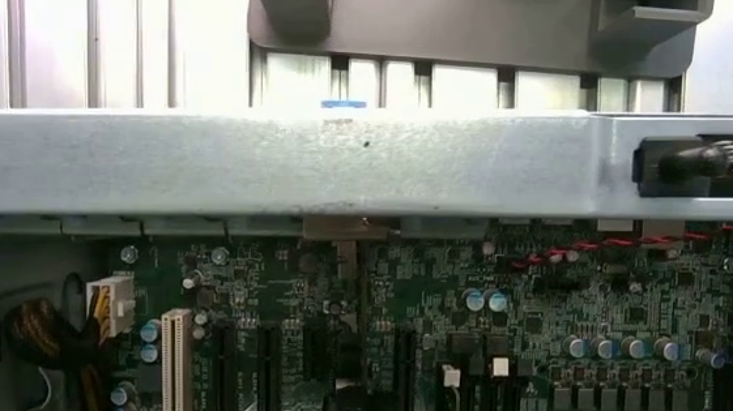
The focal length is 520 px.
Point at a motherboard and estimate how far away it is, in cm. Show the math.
Pixel: (570, 343)
Edges: (117, 352), (723, 373)
Apparent span = √((723 - 117)² + (373 - 352)²) = 606 px
True span ≈ 27.4 cm
Depth = focal length · true span / apparent span = 520 · 27.4 / 606 = 23.5 cm
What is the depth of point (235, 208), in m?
0.082
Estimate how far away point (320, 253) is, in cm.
23.1
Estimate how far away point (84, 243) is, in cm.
22.5
